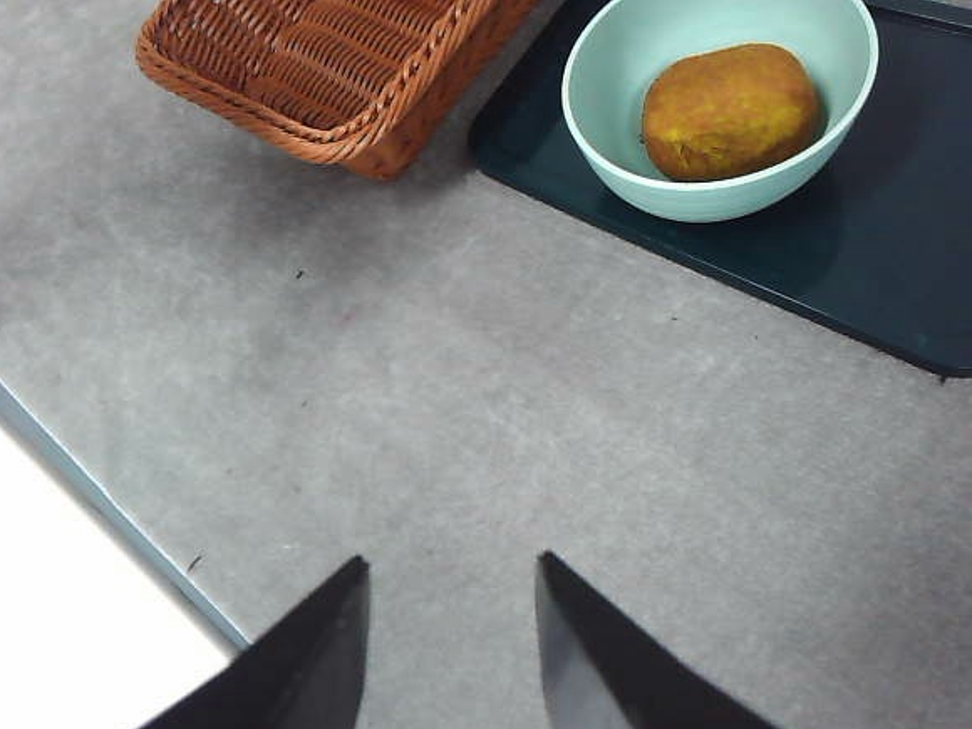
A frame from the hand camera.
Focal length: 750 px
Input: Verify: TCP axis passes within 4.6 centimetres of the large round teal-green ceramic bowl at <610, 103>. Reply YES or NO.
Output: NO.
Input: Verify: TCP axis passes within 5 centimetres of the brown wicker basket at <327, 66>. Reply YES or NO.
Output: NO.
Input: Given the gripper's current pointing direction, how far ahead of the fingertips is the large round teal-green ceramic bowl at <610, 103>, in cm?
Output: 27.3 centimetres in the pointing direction.
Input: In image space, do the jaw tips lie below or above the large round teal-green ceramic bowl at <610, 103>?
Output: The jaw tips appear below the large round teal-green ceramic bowl at <610, 103> in the image.
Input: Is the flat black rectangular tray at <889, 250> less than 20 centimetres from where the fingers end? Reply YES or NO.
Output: NO.
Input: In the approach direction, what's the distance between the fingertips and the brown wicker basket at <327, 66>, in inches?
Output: Around 15.3 inches forward.
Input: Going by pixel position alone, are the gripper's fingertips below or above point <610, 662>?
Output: In the photo, the gripper's fingertips are above point <610, 662>.
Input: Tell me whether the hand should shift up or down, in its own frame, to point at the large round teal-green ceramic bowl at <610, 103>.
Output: The gripper should go up.
